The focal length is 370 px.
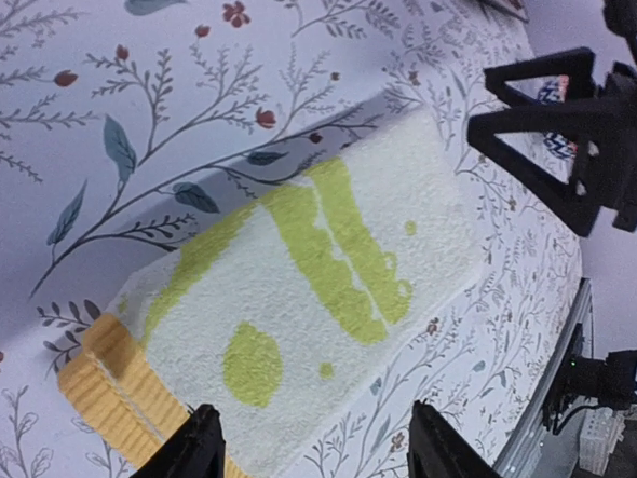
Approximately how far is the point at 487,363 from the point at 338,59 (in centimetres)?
28.7

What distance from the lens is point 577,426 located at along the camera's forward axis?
61.2cm

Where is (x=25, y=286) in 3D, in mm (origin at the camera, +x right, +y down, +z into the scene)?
(-111, 18, 109)

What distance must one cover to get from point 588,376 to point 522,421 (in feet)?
0.544

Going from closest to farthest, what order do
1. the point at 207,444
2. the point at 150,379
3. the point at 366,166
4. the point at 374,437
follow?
the point at 207,444, the point at 150,379, the point at 366,166, the point at 374,437

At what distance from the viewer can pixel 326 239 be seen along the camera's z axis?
0.178 meters

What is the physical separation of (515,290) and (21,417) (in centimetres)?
40.6

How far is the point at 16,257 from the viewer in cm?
10.7

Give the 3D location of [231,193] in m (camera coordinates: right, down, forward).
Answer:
(-0.040, -0.021, 0.164)

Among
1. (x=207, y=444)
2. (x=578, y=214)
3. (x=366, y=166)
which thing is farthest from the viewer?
(x=366, y=166)

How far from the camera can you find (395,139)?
201 mm

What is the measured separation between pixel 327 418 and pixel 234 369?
6.0 centimetres

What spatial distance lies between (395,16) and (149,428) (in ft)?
0.976

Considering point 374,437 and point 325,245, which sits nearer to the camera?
point 325,245

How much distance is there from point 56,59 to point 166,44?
0.168 ft

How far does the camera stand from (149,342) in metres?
0.121

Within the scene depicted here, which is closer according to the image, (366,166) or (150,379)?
(150,379)

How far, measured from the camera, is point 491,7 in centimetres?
36.5

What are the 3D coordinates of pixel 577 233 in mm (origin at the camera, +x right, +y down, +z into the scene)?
(124, -2, 148)

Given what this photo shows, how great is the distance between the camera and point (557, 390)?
0.444 m

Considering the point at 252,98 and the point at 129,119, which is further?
the point at 252,98

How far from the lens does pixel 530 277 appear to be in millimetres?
376

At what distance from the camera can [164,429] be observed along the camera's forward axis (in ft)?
0.380
